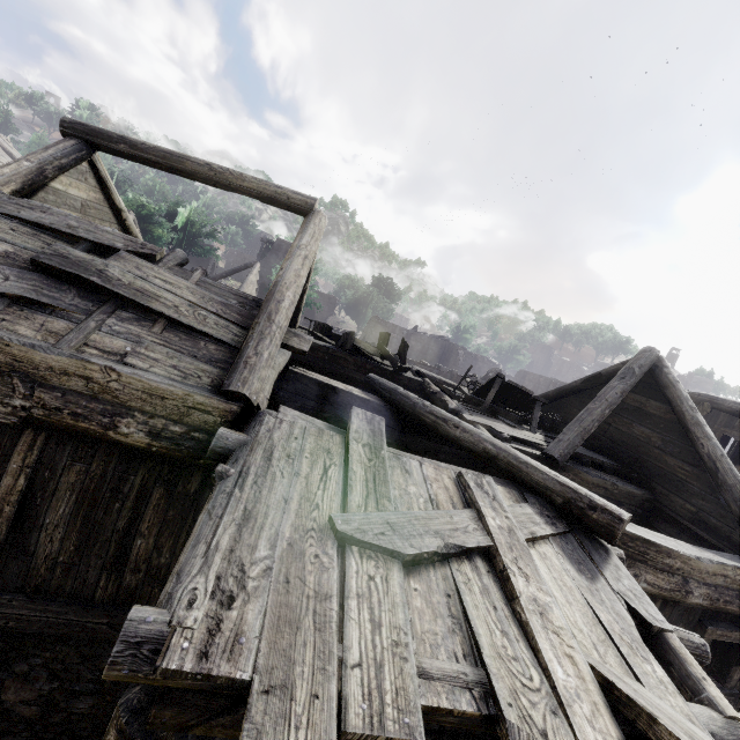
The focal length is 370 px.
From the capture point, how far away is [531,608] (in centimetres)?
307

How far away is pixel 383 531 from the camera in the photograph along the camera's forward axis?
3.21m

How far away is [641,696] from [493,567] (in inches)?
49.3

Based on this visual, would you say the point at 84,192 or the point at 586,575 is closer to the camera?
the point at 586,575

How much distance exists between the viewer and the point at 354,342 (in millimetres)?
10570

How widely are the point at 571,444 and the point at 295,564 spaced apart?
23.0 ft

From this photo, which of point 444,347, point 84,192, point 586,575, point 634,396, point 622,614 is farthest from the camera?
point 444,347

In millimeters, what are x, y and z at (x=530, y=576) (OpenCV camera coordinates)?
(1485, 1914, 3432)

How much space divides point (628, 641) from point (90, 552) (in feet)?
18.6

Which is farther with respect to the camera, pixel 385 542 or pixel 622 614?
pixel 622 614

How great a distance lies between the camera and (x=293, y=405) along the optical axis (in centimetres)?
671

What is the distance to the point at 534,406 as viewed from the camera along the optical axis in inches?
379

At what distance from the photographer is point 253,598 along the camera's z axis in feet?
7.84

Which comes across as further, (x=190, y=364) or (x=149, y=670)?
(x=190, y=364)

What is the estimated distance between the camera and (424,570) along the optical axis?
123 inches

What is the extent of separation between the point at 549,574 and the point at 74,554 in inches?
208

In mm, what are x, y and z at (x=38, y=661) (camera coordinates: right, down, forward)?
(-3962, 3492, 4426)

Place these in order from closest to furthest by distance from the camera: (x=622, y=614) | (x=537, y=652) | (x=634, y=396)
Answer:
(x=537, y=652) → (x=622, y=614) → (x=634, y=396)

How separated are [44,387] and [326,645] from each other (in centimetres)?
384

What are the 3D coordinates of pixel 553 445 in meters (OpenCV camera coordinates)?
(3.87, 1.60, 7.82)

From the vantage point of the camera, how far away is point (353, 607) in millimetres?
2559

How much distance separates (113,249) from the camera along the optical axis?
17.3ft

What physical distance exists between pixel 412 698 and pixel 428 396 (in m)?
9.03
